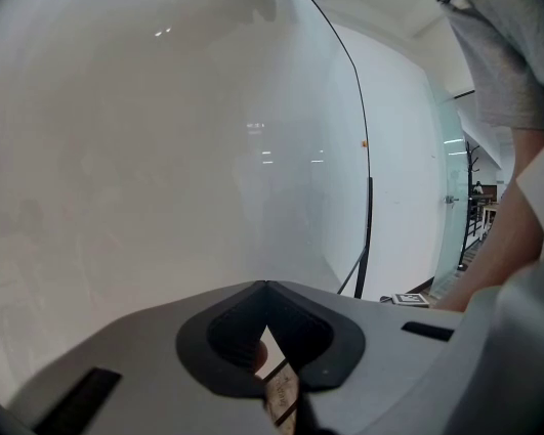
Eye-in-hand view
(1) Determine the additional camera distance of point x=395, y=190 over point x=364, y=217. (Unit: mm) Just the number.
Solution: 344
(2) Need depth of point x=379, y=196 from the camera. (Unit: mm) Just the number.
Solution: 937
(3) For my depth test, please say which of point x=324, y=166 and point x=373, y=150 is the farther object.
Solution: point x=373, y=150
